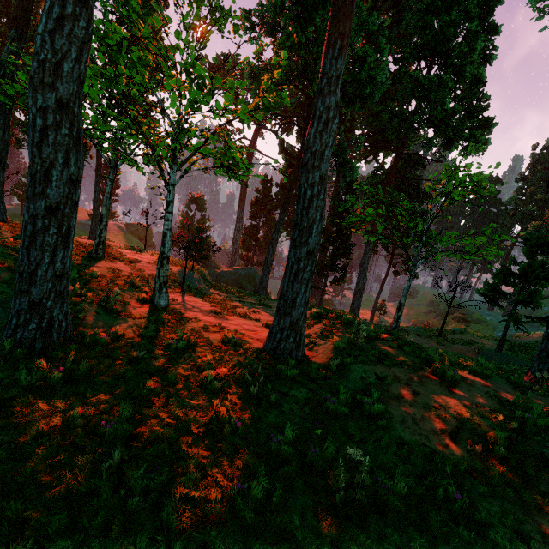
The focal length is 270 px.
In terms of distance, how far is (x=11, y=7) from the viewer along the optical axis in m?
37.7

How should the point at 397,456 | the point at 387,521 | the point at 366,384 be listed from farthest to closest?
the point at 366,384, the point at 397,456, the point at 387,521

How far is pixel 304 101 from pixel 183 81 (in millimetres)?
34169

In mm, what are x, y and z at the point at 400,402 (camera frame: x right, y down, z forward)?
(3189, 3254, 6965)

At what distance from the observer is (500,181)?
63469 mm

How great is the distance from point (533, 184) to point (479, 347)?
170 ft

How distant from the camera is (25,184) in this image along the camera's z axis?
40875 mm

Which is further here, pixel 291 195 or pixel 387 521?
pixel 291 195

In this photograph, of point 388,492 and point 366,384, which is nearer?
point 388,492

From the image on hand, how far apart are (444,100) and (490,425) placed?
82.8ft

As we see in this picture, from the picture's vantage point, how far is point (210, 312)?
12352 millimetres

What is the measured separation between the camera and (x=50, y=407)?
4812mm

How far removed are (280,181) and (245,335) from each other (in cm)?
4108

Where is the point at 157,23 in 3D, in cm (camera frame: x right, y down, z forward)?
(-259, -554, 606)

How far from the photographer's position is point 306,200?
7789 millimetres

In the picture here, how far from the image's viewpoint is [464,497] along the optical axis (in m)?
4.25

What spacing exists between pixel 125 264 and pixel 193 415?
534 inches

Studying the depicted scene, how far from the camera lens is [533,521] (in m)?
4.21

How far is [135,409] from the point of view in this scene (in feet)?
15.8

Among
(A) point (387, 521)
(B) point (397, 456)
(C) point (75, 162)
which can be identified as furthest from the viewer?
(C) point (75, 162)

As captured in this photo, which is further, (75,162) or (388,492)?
(75,162)

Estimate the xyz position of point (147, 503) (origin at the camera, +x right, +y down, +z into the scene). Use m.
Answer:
(-1.63, 2.95, 3.53)

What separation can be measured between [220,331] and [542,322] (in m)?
21.1
